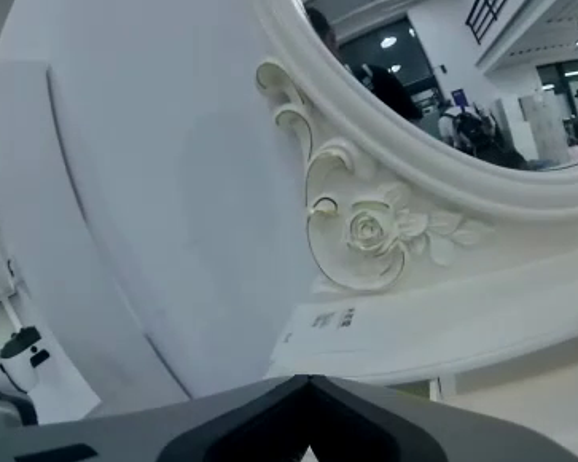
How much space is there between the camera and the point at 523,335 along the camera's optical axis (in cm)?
12.9

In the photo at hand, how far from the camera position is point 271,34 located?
245mm

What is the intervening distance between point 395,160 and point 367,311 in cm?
17.7

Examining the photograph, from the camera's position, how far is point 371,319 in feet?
0.83

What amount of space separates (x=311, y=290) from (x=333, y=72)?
287 mm

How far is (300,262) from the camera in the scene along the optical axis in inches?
14.94

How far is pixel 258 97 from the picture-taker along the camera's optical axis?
12.94 inches

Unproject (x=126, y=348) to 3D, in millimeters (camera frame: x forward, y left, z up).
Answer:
(642, 522, -354)

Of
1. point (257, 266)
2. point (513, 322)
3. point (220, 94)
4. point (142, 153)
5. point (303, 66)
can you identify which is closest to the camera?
point (513, 322)

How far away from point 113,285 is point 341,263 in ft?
2.48

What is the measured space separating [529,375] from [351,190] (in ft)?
0.97

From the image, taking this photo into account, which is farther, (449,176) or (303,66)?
(303,66)

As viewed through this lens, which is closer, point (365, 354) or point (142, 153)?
point (365, 354)

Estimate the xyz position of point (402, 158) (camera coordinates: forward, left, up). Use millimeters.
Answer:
(227, -114, 77)

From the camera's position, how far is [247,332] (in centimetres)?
48.9

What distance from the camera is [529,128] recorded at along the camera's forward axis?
0.20 metres

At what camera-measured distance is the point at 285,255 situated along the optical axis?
38.8cm

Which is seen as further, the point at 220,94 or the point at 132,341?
the point at 132,341

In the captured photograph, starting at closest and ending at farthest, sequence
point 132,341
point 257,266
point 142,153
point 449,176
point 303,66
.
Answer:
1. point 449,176
2. point 303,66
3. point 257,266
4. point 142,153
5. point 132,341

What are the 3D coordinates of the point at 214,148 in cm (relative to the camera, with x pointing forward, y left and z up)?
(38.8, 12.4, 13.6)

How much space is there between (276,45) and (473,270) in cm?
34.9

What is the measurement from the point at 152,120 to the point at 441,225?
52.7cm

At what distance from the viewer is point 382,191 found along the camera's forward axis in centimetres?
25.6
